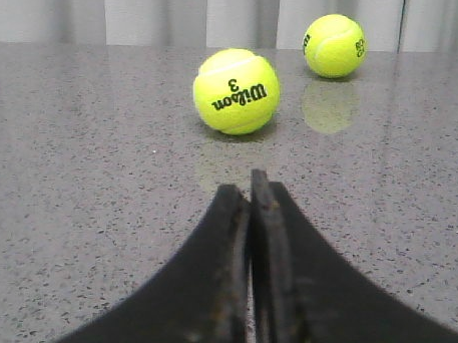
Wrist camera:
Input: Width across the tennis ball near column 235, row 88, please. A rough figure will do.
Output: 3in
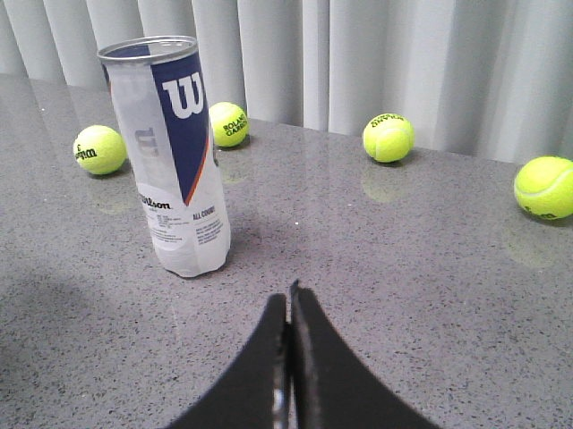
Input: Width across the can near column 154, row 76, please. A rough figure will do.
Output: 3in
